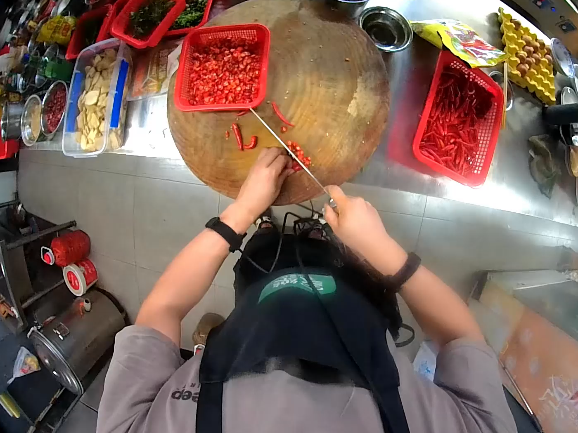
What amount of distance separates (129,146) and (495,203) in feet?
3.52

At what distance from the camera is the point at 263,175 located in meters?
0.42

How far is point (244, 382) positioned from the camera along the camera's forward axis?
19.5 cm

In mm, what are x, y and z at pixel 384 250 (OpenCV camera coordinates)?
(146, 53, 367)

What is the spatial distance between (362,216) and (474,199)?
0.45 m

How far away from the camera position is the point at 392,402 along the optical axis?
0.17 metres

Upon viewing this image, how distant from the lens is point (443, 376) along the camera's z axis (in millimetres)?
231

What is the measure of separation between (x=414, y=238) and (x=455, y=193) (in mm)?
999

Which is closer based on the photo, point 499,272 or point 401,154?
point 401,154

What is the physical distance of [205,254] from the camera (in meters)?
0.38

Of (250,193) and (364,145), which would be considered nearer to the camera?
(250,193)

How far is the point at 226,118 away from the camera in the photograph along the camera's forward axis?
1.554 ft

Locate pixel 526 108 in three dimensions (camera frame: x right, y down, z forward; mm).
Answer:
(806, -369, 520)

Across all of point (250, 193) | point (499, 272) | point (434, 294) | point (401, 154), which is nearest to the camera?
point (434, 294)

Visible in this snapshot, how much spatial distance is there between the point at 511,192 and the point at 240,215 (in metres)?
0.81

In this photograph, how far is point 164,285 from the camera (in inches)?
13.07

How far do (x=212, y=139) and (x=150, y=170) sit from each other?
113.8cm

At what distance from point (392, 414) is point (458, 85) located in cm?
66.8

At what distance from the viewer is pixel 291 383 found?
195 millimetres

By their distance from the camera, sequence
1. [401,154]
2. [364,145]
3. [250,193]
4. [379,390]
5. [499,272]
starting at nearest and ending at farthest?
[379,390], [250,193], [364,145], [401,154], [499,272]

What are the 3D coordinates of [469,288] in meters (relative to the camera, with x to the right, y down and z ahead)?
(1.380, 0.584, 1.558)

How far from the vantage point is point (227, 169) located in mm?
490
